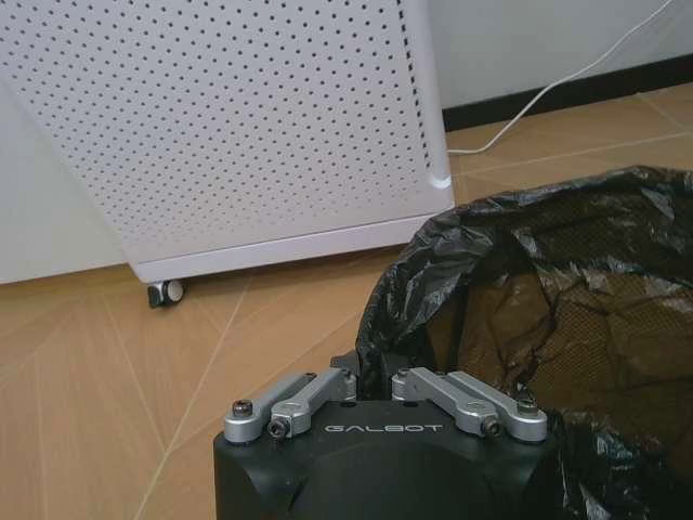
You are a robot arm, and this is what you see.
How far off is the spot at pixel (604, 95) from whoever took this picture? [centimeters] Maybe 95.5 cm.
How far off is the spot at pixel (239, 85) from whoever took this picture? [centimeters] Maybe 51.8 cm.
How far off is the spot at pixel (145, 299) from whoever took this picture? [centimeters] Maybe 83.9 cm.
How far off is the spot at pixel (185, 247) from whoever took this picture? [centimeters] Maybe 69.4 cm.
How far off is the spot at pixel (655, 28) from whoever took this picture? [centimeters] Maybe 87.3 cm.
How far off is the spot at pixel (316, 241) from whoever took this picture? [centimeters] Maybe 65.4 cm.
